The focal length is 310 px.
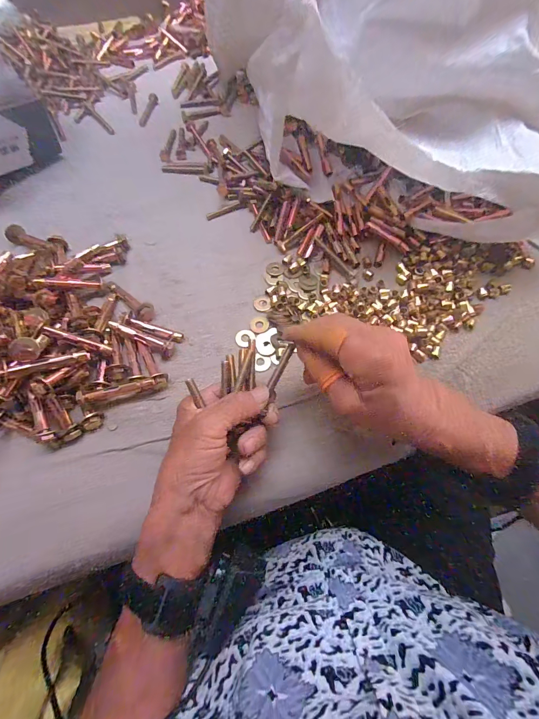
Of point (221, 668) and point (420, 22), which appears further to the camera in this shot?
point (420, 22)

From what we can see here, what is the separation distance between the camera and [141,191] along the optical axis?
41.1 centimetres

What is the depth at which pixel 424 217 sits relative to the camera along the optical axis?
1.201 feet

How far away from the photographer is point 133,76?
1.617 feet

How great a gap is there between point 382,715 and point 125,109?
68.4cm

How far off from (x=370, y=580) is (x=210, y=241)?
15.38 inches

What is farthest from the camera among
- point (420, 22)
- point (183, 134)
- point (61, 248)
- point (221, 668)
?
point (183, 134)

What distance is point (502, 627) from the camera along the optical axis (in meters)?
0.246

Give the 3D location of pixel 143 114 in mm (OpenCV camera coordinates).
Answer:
(-187, -362, 465)

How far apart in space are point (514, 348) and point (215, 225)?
14.38 inches

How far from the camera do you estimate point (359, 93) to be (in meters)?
0.324

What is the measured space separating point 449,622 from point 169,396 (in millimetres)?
279

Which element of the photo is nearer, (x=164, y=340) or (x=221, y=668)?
(x=221, y=668)

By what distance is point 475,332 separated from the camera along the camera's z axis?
0.333 meters

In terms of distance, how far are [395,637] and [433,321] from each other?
0.893 feet

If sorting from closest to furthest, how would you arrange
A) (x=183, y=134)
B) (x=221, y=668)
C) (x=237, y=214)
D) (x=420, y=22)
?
(x=221, y=668) → (x=420, y=22) → (x=237, y=214) → (x=183, y=134)

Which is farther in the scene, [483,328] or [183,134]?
[183,134]

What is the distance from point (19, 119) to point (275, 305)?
372mm

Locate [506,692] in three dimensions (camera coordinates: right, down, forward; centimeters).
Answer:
(13.8, 19.4, 18.3)

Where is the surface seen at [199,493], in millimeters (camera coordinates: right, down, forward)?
(-47, 90, 211)

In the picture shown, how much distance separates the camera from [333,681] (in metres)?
0.195

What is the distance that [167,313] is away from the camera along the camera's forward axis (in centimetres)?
33.3

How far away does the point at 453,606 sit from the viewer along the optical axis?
9.60 inches
